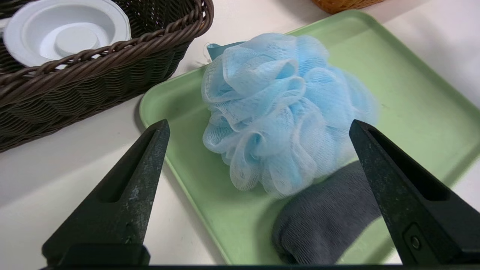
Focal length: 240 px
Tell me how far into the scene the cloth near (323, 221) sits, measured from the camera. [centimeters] The cloth near (323, 221) is at a depth of 19.1 centimeters.
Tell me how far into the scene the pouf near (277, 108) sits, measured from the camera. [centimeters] The pouf near (277, 108) is at a depth of 16.0 centimeters.
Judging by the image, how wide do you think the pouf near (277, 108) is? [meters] The pouf near (277, 108) has a width of 0.133 meters.
